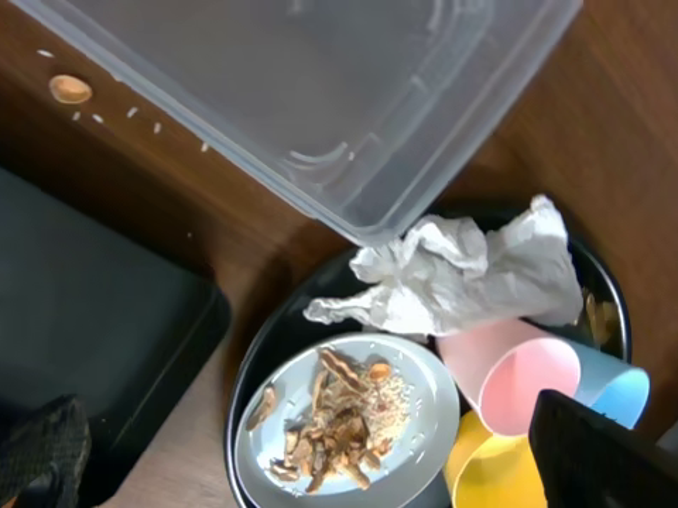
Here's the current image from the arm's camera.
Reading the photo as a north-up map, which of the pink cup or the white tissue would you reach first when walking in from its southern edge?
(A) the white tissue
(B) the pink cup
(B) the pink cup
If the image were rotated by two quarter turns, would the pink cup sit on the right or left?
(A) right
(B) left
(B) left
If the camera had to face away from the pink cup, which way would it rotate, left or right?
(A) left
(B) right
(A) left
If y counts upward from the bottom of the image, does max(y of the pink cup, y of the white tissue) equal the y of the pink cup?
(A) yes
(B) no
(B) no
